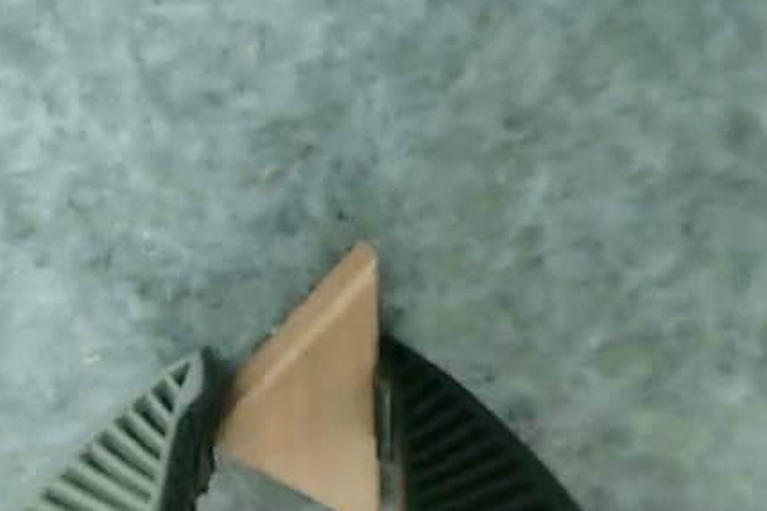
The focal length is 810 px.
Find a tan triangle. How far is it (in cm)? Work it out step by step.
Pixel: (318, 416)
Opposite edges: (233, 388), (374, 387)
Span in pixels = √((374 − 233)² + (388 − 387)²) = 141 px
Real span ≈ 1.9 cm
Depth = focal length × real span ÷ span in pixels = 810 × 1.9 ÷ 141 = 10.9 cm
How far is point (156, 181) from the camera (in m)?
0.103
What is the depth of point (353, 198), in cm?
10.4
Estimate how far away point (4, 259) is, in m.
0.105
